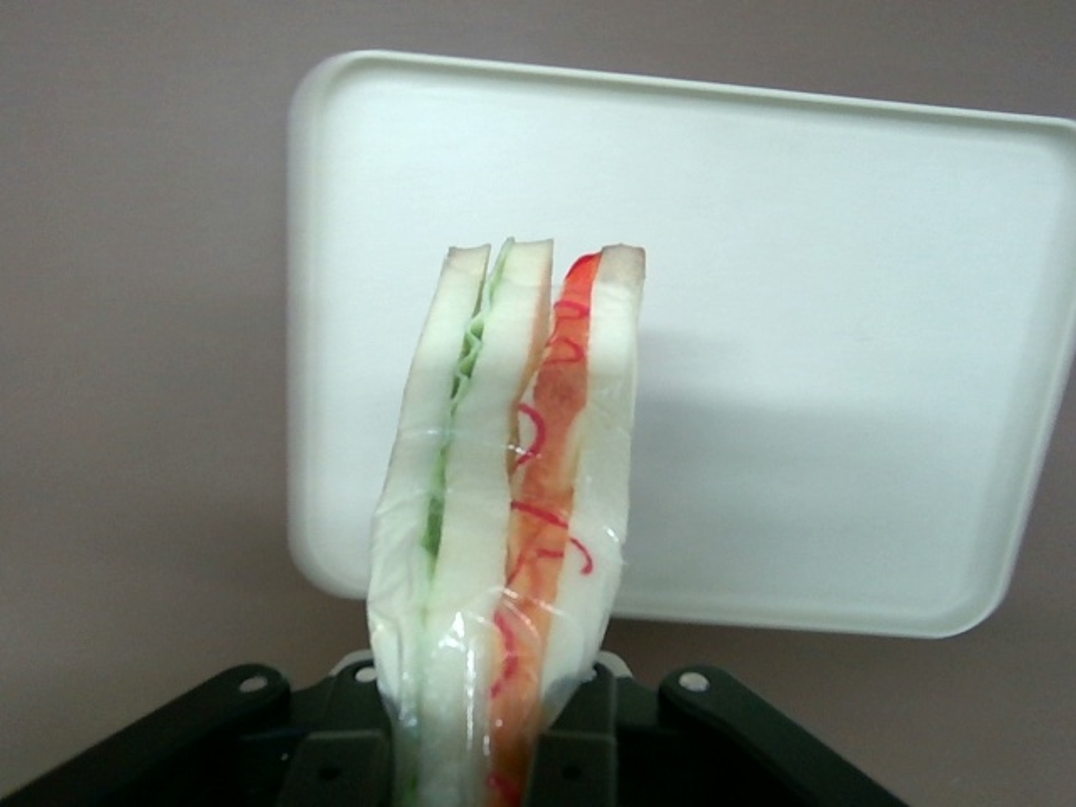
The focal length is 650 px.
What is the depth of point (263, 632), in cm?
35.9
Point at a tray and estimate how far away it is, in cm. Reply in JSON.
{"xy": [858, 337], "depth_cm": 32.3}
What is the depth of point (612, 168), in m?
0.305
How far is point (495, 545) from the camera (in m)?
0.113
